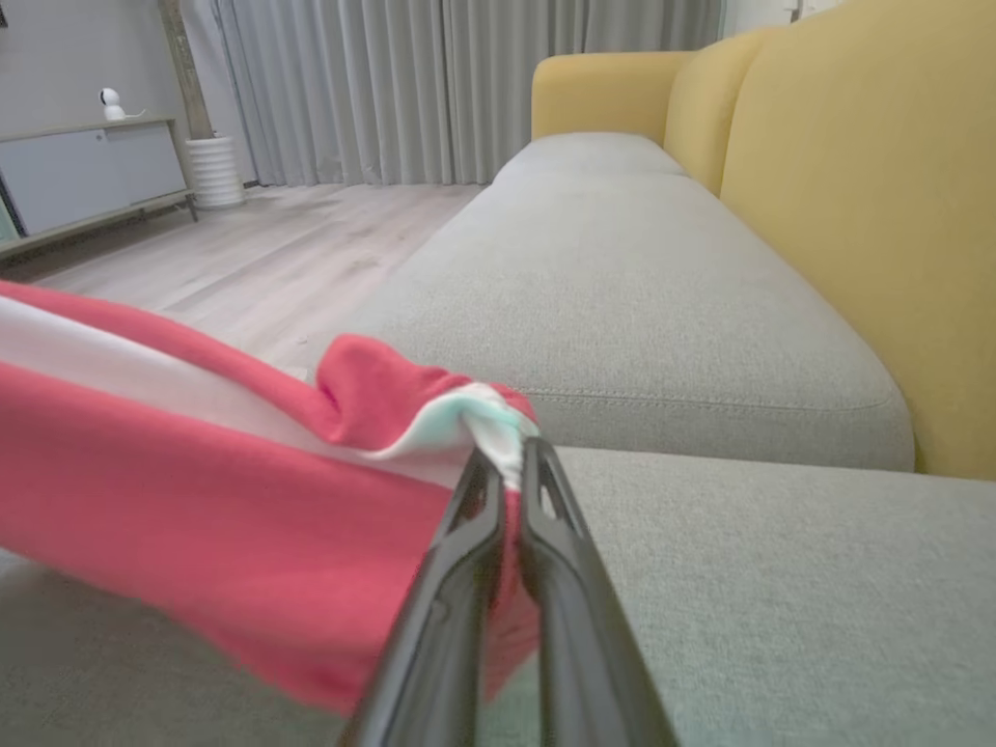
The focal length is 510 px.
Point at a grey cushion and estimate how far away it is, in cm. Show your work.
Position in the image: (596, 292)
Edges: (378, 290), (850, 328)
Size in the image = √((850 − 378)² + (328 − 290)²) = 474 px
Actual size ≈ 50.2 cm
Depth = focal length × actual size ÷ size in the image = 510 × 50.2 ÷ 474 = 54.0 cm
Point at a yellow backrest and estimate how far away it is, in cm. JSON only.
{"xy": [946, 164], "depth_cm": 43.2}
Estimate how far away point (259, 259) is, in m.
1.992
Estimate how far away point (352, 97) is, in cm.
323.4
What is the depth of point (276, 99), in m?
3.300
